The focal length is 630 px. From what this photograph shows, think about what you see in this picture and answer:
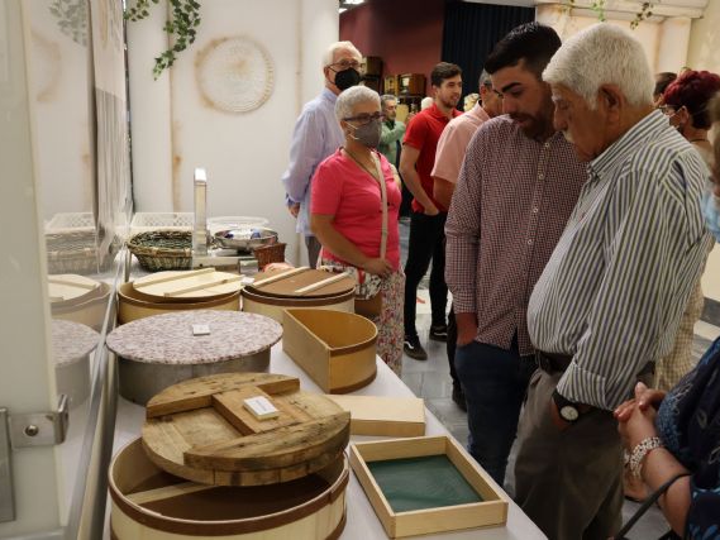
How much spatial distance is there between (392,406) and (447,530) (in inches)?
14.8

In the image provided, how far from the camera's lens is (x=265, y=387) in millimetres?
1153

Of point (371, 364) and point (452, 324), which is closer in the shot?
point (371, 364)

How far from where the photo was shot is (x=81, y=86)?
1.17 m

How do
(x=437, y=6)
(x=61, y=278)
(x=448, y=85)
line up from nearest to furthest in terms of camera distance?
(x=61, y=278) → (x=448, y=85) → (x=437, y=6)

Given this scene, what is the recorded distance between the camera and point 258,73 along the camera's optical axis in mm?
4308

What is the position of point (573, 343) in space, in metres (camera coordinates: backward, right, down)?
(-1.44, 0.49, 0.17)

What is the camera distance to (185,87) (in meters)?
4.21

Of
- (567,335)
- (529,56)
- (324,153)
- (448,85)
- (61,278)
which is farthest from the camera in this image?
(448,85)

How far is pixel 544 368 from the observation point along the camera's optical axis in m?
1.60

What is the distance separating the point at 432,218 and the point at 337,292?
242 centimetres

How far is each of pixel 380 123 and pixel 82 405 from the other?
6.18ft

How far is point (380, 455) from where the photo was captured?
3.83 feet

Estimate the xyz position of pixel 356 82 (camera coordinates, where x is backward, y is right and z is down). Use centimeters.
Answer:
(-341, -2, -101)

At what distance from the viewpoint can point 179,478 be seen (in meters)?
0.99

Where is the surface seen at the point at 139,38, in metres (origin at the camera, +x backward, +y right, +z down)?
(-3.94, -1.36, -1.44)

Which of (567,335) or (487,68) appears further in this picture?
(487,68)

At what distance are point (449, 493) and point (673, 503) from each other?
35 cm

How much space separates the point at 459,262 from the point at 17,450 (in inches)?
58.1

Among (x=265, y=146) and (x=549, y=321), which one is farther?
(x=265, y=146)

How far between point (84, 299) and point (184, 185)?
3428mm

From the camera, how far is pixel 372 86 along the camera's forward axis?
464 inches

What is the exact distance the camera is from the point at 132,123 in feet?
13.1
